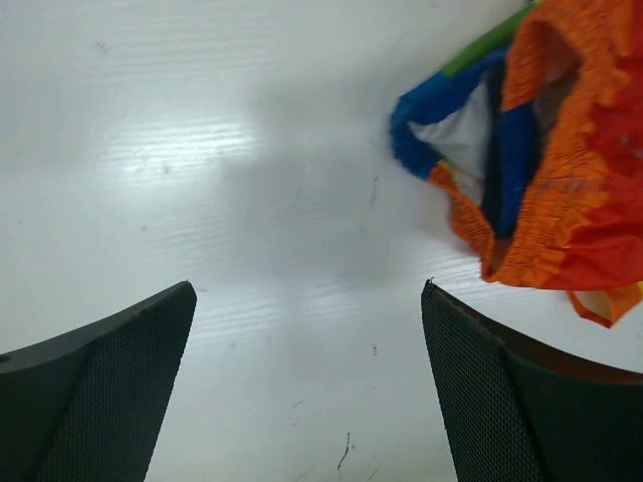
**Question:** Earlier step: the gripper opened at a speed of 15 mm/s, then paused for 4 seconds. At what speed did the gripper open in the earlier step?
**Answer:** 15 mm/s

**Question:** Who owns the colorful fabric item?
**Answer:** The photo can't show who owns it.

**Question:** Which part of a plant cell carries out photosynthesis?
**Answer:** The chloroplast

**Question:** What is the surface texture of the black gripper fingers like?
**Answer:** Finely ridged or textured

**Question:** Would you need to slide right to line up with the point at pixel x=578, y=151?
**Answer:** Yes

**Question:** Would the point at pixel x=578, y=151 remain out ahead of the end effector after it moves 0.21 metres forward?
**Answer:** No

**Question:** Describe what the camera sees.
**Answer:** A crumpled piece of colorful fabric lies at the upper right on a pale, shiny surface with small marks on it. Two black gripper fingers reach in from the bottom corners, and nothing is held between them.

